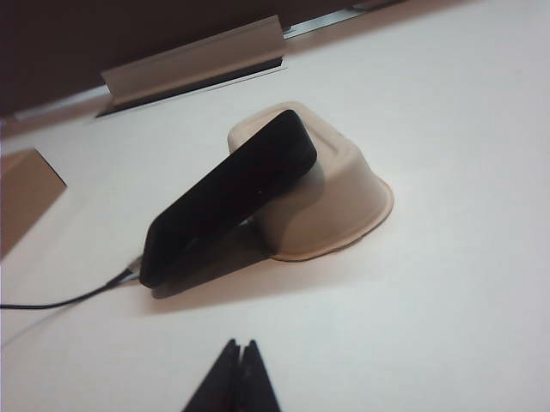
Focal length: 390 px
[INFO] farthest of the surface at 120,83 and the surface at 301,232: the surface at 120,83
[INFO] the surface at 361,119 distance from the surface at 501,215: 19.8 centimeters
[INFO] farther item, the surface at 501,215 vs the surface at 155,144: the surface at 155,144
[INFO] depth at the surface at 491,140: 32.7 centimeters
[INFO] the surface at 361,119 depth value: 42.3 centimeters
[INFO] sensor-to-surface at 284,68 distance: 63.2 centimeters
